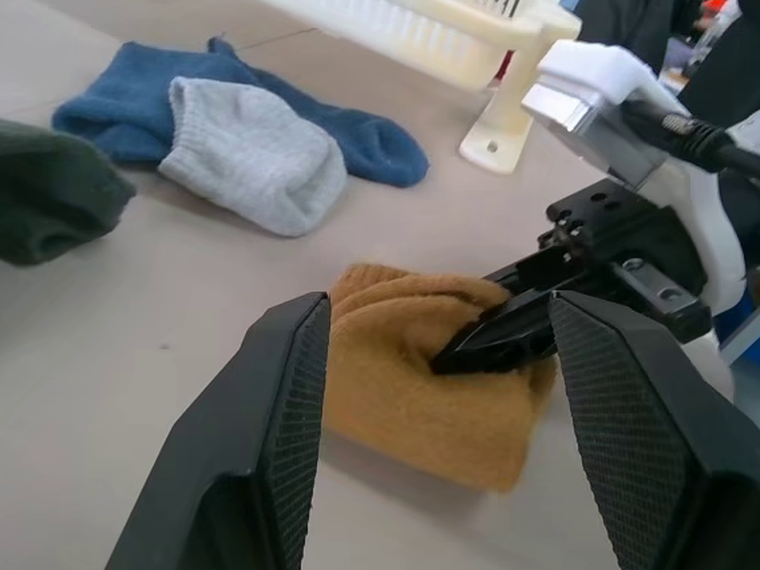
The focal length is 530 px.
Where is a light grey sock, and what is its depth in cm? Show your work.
Pixel: (246, 153)
Endpoints: (173, 112), (339, 196)
Size in pixels = sqrt((339 - 173)^2 + (196 - 112)^2) = 186 px
Physical size: about 9.4 cm
Depth = focal length * physical size / size in pixels = 530 * 9.4 / 186 = 26.8 cm
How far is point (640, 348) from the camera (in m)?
0.07
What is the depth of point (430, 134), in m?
0.41
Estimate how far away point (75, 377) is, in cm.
16.6
